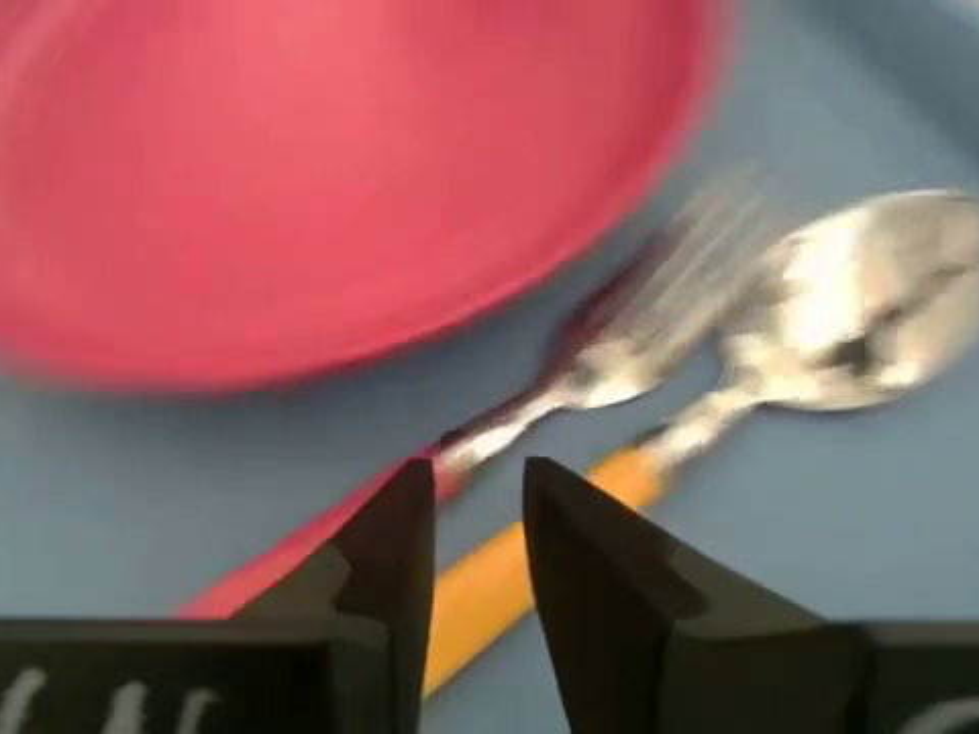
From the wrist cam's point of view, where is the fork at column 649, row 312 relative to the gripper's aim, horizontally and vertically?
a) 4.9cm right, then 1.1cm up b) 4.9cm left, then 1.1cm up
a
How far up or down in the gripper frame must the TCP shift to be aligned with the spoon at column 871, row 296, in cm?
1.6cm up
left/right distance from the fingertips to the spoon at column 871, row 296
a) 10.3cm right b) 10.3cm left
a
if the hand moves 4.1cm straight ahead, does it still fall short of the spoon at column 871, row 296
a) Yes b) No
a
